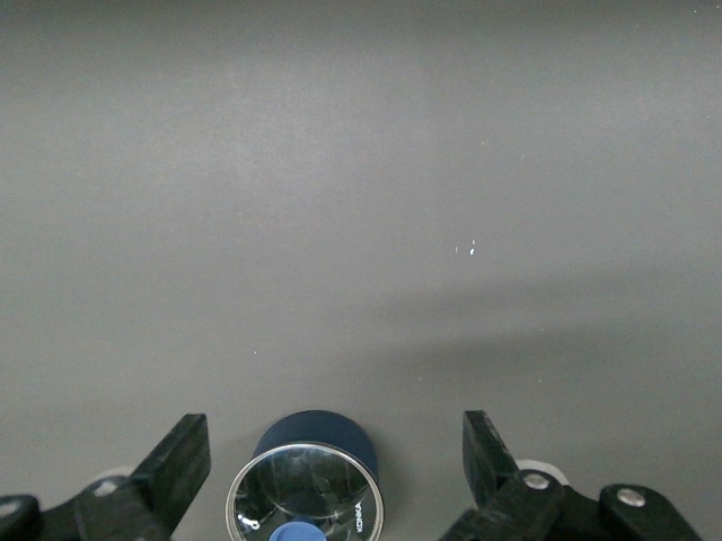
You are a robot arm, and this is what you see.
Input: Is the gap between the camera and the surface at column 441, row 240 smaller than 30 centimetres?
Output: no
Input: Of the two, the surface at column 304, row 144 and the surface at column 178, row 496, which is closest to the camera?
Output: surface at column 178, row 496
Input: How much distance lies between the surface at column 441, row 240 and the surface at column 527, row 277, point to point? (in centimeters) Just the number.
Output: 11.1
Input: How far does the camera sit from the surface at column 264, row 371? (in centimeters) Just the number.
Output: 53.5
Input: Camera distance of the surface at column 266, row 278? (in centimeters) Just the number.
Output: 51.5
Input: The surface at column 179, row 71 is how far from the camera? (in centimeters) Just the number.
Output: 47.4
